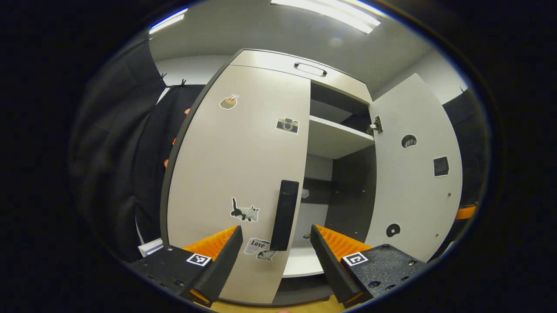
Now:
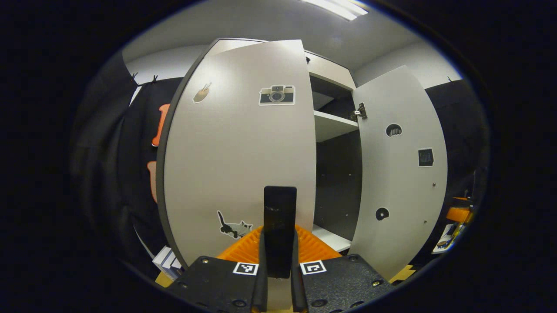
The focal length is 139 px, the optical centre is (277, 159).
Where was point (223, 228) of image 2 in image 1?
[233, 212]
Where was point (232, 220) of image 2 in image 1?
[243, 205]
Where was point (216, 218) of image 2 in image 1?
[228, 204]
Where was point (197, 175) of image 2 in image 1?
[224, 169]
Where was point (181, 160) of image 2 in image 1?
[214, 157]
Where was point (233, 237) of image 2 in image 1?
[241, 219]
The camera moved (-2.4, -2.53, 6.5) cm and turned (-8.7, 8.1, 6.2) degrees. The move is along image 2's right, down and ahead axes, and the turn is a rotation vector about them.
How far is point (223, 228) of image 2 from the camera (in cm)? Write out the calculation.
In image 1: (233, 212)
Lens distortion: too large to triangulate
Estimated depth ≈ 15.5 cm
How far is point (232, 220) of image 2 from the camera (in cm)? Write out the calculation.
In image 1: (243, 205)
Lens distortion: too large to triangulate
Estimated depth ≈ 15.6 cm
